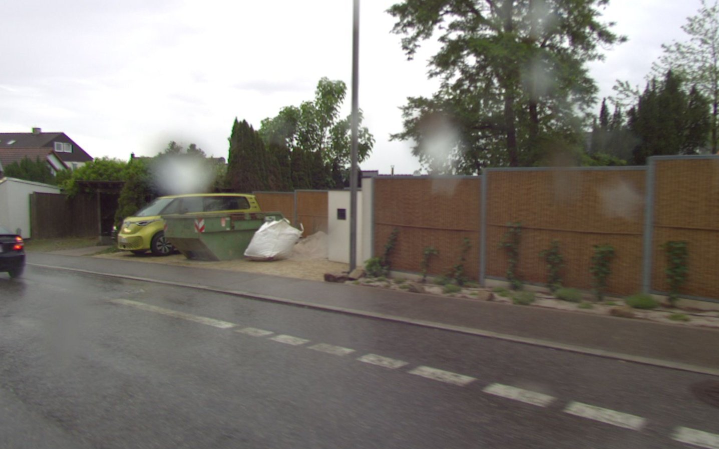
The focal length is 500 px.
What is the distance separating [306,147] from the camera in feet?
93.2

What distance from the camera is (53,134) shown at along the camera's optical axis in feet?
231

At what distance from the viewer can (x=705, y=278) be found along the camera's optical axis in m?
6.15

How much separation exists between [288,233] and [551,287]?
758 centimetres

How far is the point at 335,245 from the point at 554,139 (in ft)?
29.5

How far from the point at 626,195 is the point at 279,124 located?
2356cm

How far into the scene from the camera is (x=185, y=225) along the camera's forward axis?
43.6 feet

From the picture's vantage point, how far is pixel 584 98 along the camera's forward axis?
63.7ft

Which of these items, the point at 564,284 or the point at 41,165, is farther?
the point at 41,165

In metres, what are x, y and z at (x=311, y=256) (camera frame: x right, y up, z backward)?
(-1.26, -0.81, -13.32)

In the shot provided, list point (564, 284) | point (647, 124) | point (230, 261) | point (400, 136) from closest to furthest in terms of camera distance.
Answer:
1. point (564, 284)
2. point (230, 261)
3. point (400, 136)
4. point (647, 124)

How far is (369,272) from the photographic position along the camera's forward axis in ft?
31.9

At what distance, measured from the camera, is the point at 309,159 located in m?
28.1

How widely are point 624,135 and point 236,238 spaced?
58.3 ft

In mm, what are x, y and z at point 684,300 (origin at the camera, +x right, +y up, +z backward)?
(4192, -956, -6336)

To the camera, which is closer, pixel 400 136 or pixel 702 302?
pixel 702 302

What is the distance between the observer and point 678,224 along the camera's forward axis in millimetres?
6323

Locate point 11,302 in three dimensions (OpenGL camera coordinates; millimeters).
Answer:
(-5770, -1256, -8544)

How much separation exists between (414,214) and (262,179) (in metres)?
15.7

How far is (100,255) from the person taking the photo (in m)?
15.4

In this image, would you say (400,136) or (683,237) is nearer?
(683,237)

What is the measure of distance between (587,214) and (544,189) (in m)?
0.74

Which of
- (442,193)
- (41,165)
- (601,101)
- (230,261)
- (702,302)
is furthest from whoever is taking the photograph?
(41,165)
